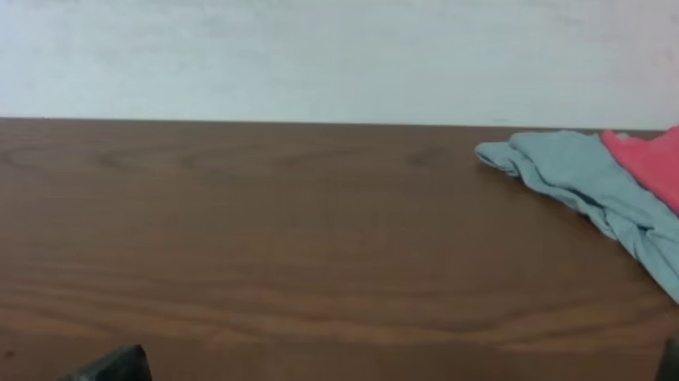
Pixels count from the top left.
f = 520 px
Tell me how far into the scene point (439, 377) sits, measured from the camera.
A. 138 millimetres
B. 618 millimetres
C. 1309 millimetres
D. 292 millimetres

D

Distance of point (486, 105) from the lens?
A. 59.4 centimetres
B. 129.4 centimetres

A

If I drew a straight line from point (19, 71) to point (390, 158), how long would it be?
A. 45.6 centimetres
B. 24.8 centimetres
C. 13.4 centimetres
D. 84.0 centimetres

A

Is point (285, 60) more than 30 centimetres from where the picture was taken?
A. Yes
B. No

A

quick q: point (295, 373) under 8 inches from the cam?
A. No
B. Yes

A

